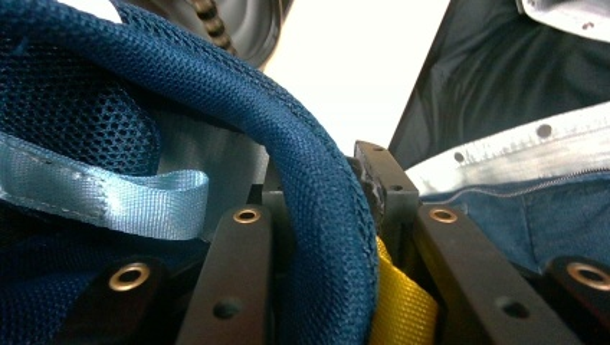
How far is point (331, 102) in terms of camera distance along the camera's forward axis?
0.441 metres

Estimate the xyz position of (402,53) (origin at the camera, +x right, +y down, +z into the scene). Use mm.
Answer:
(139, -170, 445)

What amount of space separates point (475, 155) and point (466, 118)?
0.217 feet

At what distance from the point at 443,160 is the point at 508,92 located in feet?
0.453

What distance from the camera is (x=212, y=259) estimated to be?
0.064 metres

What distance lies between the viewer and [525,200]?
1.471 feet

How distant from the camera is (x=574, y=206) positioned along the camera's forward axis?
1.384ft

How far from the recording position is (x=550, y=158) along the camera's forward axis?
42.3 cm

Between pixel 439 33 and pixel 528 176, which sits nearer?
pixel 528 176

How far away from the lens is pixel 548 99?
445 mm

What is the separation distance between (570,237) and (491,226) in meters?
0.094

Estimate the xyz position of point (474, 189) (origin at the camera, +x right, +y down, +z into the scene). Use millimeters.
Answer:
(259, 25, 478)

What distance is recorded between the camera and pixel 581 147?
0.401 metres

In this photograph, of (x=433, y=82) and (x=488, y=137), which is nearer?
(x=488, y=137)

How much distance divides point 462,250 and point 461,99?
509mm

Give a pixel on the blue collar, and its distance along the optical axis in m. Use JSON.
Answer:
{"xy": [317, 209], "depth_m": 0.076}

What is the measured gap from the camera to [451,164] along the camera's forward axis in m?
0.488

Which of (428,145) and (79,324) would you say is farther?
(428,145)
